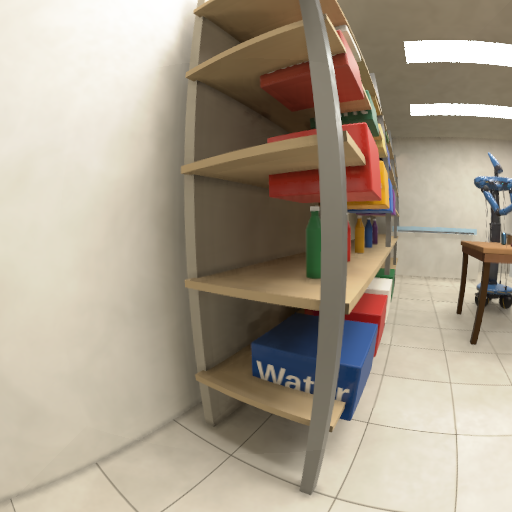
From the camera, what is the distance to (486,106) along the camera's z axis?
2416 millimetres

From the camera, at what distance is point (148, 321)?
3.322 ft

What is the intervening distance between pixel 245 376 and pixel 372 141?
1104 mm

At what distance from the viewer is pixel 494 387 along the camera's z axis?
93.6cm

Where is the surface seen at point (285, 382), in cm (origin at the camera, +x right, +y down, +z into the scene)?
(11.7, 50.1, 90.5)

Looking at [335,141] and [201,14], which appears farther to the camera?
[201,14]

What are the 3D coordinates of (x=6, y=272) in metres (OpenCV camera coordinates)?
(-0.792, 0.052, 0.516)

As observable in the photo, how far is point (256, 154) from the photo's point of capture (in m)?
0.705

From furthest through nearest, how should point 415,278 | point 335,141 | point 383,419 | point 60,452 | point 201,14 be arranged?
point 415,278 → point 383,419 → point 201,14 → point 60,452 → point 335,141

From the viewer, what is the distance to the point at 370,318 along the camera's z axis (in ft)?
3.993

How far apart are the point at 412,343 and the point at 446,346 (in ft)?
1.059

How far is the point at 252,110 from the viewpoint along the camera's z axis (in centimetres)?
122.2

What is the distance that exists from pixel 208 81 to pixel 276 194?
23.43 inches

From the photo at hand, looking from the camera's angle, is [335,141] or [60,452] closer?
[335,141]

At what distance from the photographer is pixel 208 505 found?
1.957ft

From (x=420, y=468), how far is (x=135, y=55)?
2.218 m

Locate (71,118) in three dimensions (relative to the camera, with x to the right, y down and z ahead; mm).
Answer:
(-674, -502, 647)

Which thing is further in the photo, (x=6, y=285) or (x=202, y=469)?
(x=202, y=469)

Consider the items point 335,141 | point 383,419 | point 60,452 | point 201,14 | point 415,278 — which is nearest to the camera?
point 335,141

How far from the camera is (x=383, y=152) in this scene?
169.7cm

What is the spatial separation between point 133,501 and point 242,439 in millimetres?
600

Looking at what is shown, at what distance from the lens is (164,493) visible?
2.053 feet

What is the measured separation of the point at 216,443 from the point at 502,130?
22.194 feet
